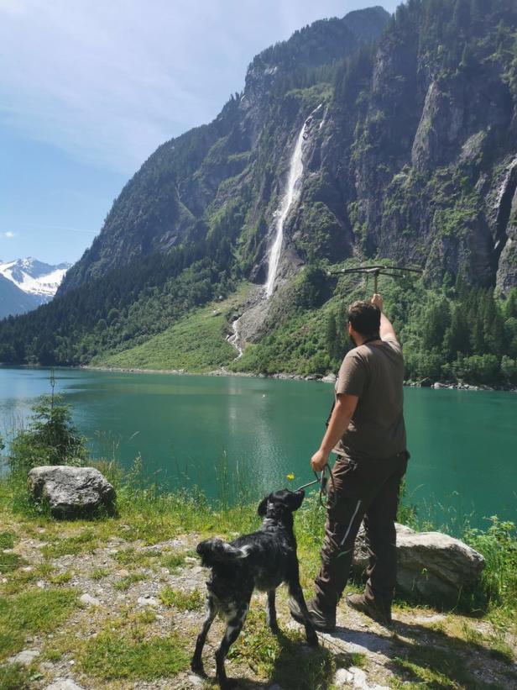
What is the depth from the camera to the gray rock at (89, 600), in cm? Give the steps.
Opposite edges: (80, 595), (99, 605)
Real size across the view ~ 23.9 cm
Apparent size = sqrt((99 - 80)**2 + (605 - 595)**2) = 21 px
Focal length ~ 450 px
Depth = focal length * real size / apparent size = 450 * 23.9 / 21 = 512.1 cm
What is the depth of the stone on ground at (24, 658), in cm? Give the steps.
Opposite edges: (10, 663), (36, 649)
Real size across the view ~ 26.5 cm
Apparent size = sqrt((36 - 10)**2 + (663 - 649)**2) = 30 px
Depth = focal length * real size / apparent size = 450 * 26.5 / 30 = 397.5 cm
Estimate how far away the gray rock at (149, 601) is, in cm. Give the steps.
Opposite edges: (137, 601), (159, 601)
Real size across the view ~ 25.2 cm
Apparent size = 159 - 137 = 22 px
Depth = focal length * real size / apparent size = 450 * 25.2 / 22 = 515.5 cm
